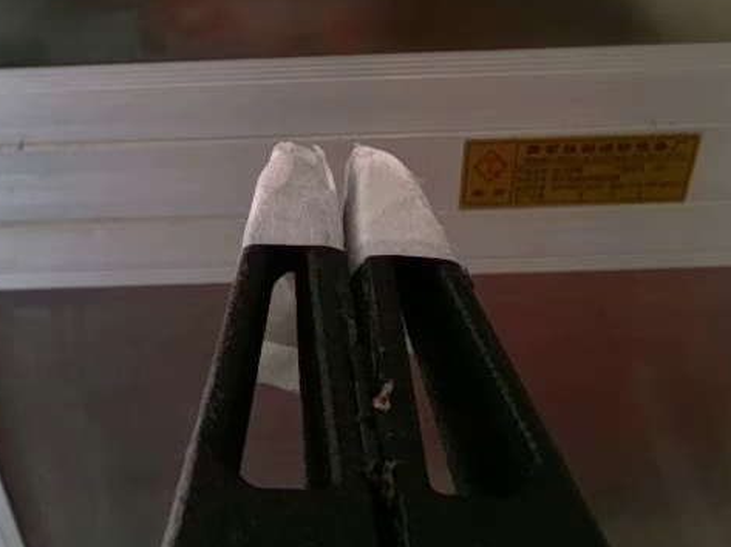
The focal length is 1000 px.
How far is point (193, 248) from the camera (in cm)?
42.5
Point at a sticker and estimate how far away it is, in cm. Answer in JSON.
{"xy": [527, 169], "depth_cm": 39.5}
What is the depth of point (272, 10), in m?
0.367
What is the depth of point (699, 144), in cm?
38.6
